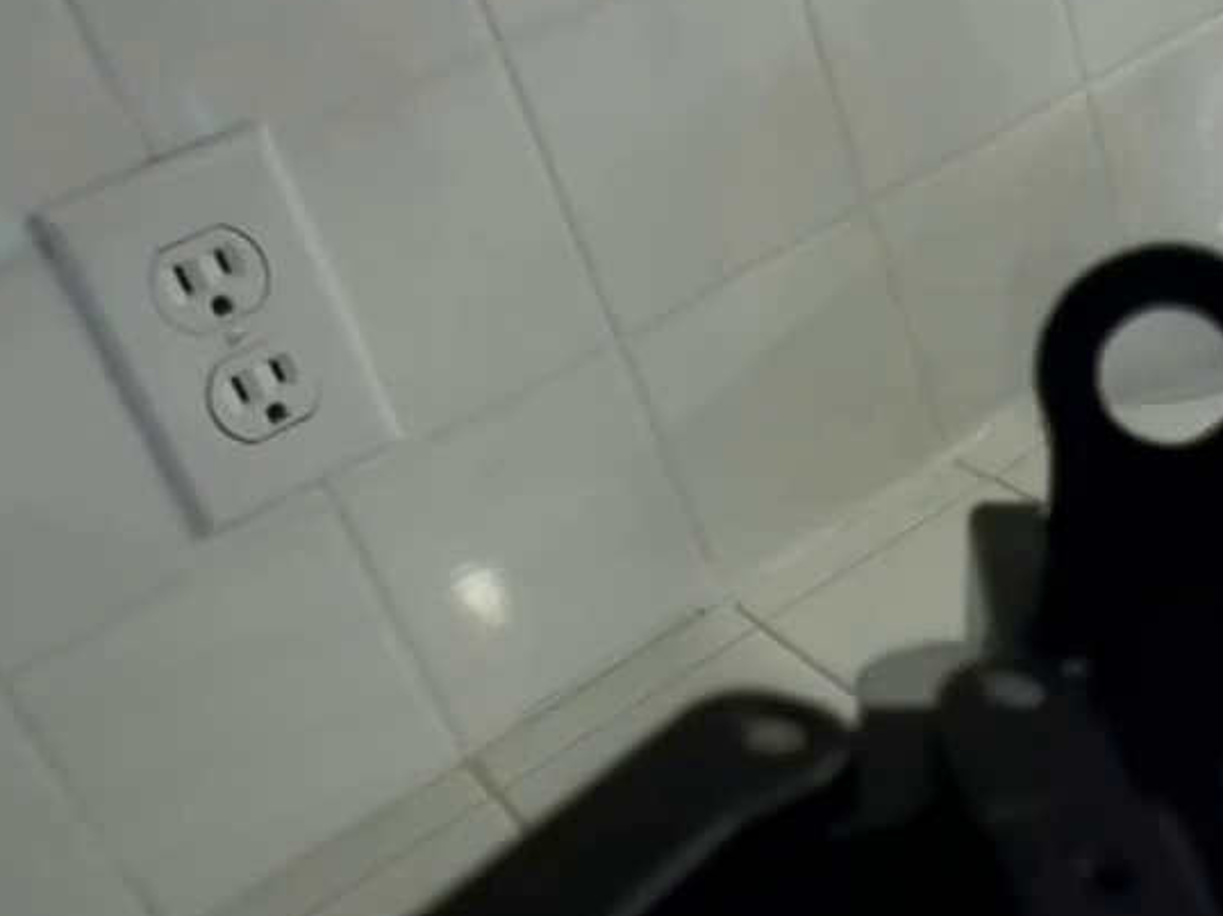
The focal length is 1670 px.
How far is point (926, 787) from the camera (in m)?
0.123
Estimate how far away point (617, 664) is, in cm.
63.0
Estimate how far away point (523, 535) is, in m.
0.593
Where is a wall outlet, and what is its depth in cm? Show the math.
Position in the image: (178, 244)
Edges: (144, 167), (306, 483)
Apparent size = sqrt((306 - 144)^2 + (483 - 167)^2) = 355 px
True size ≈ 11.1 cm
Depth = focal length * true size / apparent size = 1670 * 11.1 / 355 = 52.2 cm
